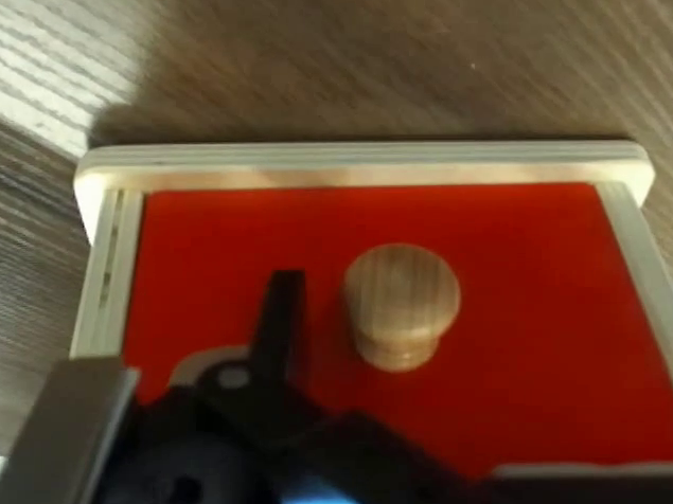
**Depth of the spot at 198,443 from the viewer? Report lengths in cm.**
about 11 cm

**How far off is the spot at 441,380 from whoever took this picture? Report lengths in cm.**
about 17 cm

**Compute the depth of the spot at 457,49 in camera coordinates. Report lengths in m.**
about 0.18 m

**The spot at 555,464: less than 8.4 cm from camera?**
nope

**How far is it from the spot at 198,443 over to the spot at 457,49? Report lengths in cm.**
about 12 cm

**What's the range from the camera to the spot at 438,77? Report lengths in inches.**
about 8 in

